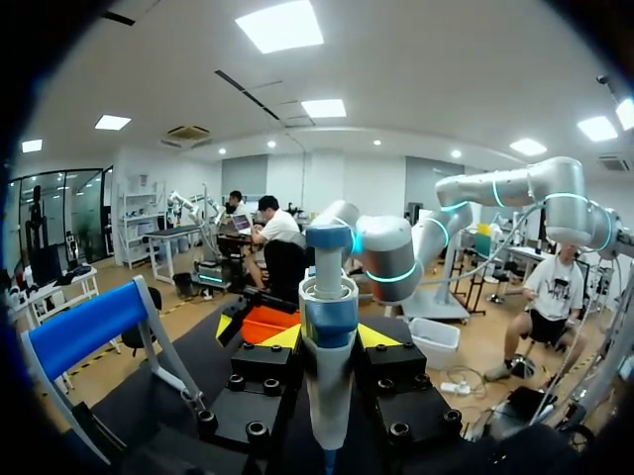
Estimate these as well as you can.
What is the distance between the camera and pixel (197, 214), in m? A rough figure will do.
2.40 metres
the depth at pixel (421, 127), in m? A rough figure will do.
3.02 metres
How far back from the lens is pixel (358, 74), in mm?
1727 millimetres
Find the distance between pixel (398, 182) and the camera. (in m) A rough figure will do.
4.97 metres
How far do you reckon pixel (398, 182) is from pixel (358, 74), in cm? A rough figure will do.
358 centimetres
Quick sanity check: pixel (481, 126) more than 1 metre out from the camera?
Yes
